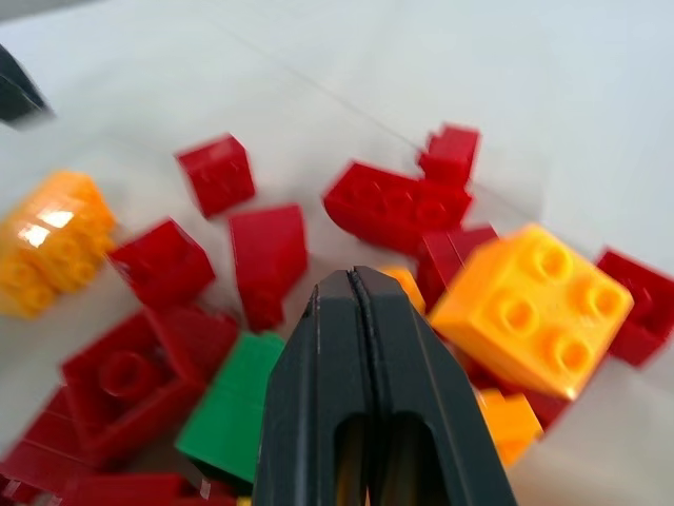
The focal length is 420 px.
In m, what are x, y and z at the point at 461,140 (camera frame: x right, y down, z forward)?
(0.064, -0.055, 0.203)

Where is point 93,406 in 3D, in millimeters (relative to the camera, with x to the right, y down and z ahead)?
(-70, 45, 121)

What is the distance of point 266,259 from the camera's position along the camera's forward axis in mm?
155

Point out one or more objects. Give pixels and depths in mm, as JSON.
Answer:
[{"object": "tilted yellow brick", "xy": [532, 308], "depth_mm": 110}, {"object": "green block", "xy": [234, 405], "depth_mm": 113}]

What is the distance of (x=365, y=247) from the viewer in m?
0.19

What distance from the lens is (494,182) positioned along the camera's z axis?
213mm

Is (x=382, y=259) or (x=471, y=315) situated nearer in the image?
(x=471, y=315)

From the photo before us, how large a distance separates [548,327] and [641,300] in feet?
0.20

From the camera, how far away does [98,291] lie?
189 mm

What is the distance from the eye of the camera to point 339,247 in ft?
0.62

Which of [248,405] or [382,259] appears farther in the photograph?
[382,259]

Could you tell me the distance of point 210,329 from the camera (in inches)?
5.74

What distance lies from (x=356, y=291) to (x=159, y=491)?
0.243 ft

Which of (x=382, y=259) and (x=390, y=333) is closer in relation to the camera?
(x=390, y=333)

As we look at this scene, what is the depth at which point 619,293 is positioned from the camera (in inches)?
4.33

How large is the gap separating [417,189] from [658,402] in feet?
0.37

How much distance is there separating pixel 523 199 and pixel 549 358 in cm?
12.0

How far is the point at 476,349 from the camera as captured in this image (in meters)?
0.12
